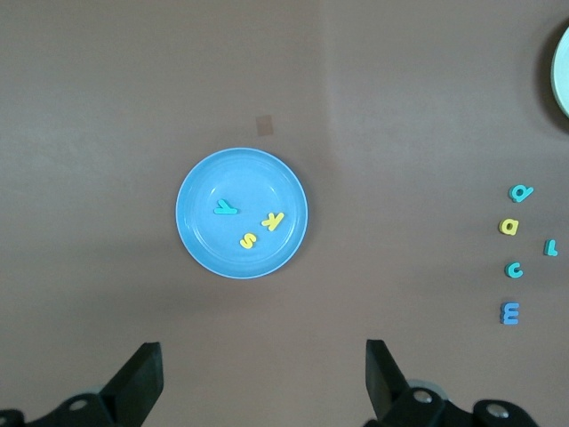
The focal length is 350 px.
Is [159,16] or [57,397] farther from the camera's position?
[57,397]

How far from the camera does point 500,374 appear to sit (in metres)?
0.575

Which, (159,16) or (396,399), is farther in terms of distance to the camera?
(159,16)

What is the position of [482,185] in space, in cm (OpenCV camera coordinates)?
(30.8, -5.0, 54.0)

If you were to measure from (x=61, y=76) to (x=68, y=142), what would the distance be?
0.325ft

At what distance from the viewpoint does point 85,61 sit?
514mm

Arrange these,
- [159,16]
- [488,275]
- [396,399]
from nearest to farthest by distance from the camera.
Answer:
[396,399] → [159,16] → [488,275]

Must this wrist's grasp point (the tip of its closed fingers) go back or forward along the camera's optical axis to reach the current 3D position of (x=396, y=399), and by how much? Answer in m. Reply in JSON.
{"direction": "back", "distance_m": 0.054}

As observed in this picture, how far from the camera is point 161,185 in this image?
21.06 inches

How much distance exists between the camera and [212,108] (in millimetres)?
523

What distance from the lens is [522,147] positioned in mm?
535

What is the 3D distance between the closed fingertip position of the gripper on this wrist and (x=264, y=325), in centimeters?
41.4

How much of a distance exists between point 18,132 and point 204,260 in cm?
34.6

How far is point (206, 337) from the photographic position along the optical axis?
562mm

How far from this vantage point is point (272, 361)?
56.8 cm

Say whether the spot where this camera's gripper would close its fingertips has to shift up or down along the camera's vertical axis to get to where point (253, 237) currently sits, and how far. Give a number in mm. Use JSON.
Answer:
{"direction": "up", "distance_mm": 32}

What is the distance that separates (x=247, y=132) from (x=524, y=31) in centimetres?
44.6

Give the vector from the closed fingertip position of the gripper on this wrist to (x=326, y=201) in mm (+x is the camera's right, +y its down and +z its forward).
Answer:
(72, -87, 376)

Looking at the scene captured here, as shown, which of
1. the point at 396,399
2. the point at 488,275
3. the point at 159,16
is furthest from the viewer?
the point at 488,275

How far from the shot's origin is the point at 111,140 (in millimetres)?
526

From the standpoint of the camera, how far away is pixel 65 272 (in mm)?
548

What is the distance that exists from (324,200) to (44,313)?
1.603ft

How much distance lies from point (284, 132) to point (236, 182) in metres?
0.106

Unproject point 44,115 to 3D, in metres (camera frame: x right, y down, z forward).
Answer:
(-0.370, -0.156, 0.521)

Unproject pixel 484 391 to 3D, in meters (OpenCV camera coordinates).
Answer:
(0.335, 0.295, 0.578)

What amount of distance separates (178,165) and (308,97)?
22.6 centimetres
